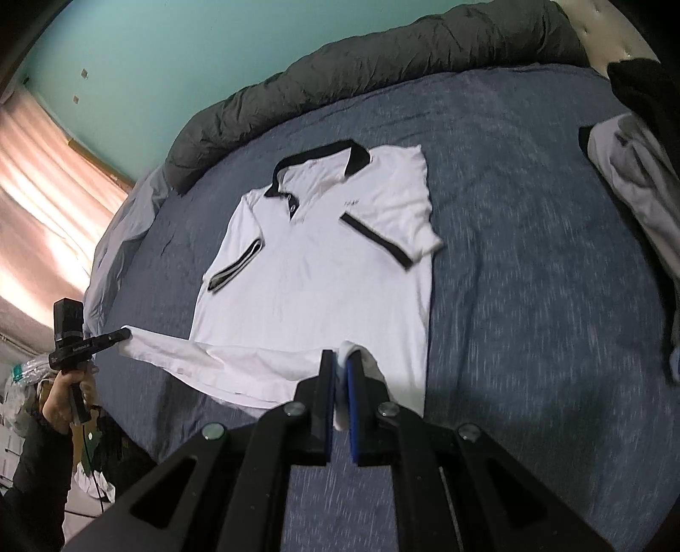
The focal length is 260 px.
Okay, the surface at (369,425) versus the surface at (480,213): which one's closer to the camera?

the surface at (369,425)

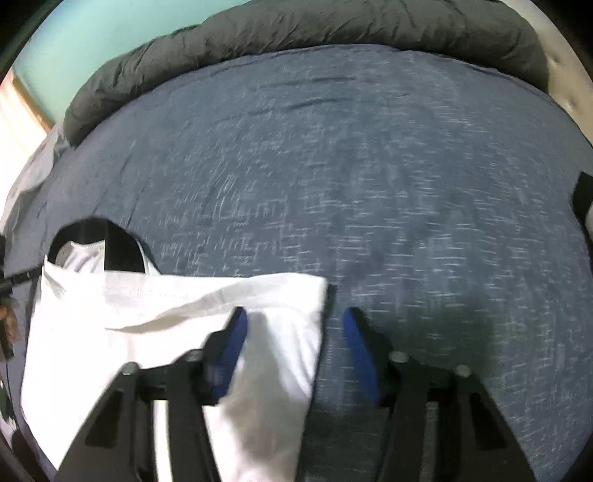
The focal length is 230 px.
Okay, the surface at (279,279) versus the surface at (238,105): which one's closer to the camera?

the surface at (279,279)

